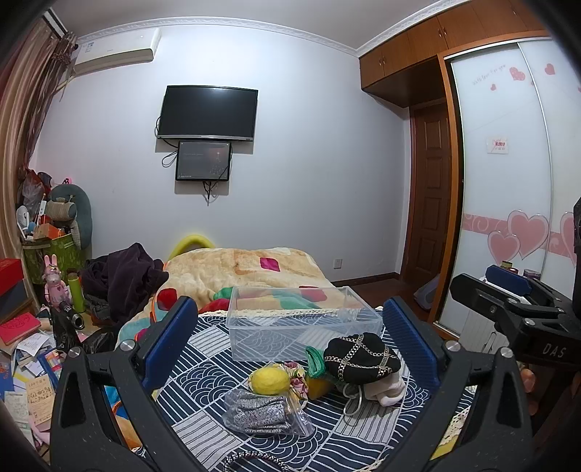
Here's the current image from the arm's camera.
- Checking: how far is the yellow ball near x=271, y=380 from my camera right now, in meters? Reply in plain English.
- Estimated at 0.23 m.
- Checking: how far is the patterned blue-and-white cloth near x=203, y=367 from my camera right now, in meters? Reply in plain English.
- Estimated at 0.29 m.
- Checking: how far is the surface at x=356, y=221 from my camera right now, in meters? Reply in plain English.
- Estimated at 2.11 m.
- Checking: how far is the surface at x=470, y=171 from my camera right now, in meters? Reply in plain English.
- Estimated at 1.02 m.
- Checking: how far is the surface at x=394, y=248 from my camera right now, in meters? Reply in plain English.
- Estimated at 2.40 m.
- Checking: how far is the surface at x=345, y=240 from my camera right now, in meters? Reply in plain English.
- Estimated at 2.10 m.
